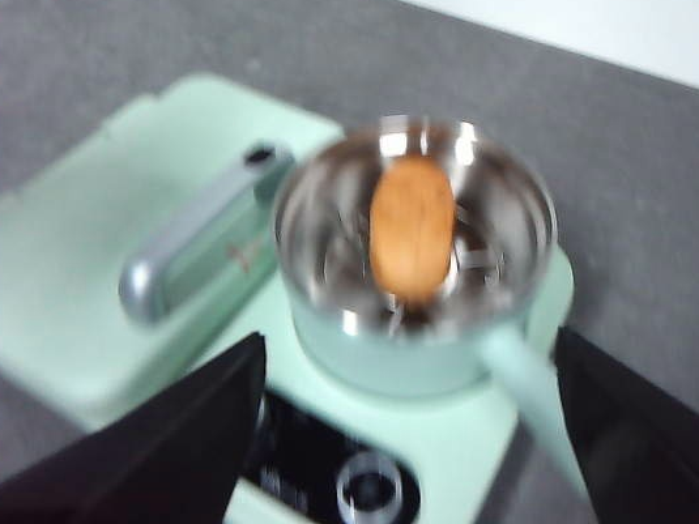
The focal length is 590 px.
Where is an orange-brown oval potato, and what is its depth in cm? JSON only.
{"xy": [413, 207], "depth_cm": 33.1}
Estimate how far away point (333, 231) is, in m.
0.352
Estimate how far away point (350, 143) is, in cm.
35.9
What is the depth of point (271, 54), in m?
0.666
